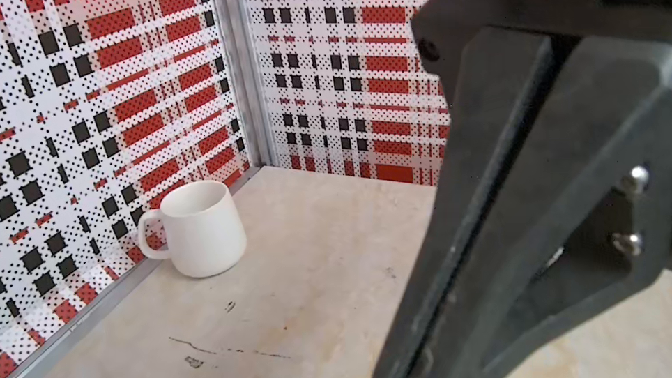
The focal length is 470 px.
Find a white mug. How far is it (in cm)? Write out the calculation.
Pixel: (200, 220)
Edges: (175, 188), (204, 277)
Span in pixels = sqrt((204 - 175)^2 + (277 - 188)^2) = 94 px
Real span: about 11.2 cm
Depth = focal length * real span / span in pixels = 470 * 11.2 / 94 = 56.0 cm
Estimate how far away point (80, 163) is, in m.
0.581
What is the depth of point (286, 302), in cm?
55.2
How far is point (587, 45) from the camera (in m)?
0.096
